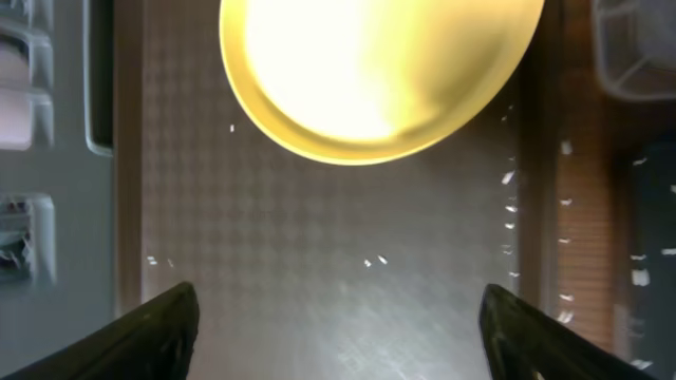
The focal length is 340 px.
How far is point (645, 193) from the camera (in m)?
0.160
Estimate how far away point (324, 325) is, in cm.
22.1
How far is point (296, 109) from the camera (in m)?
0.221
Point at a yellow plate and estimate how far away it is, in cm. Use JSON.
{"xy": [362, 75], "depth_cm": 20.6}
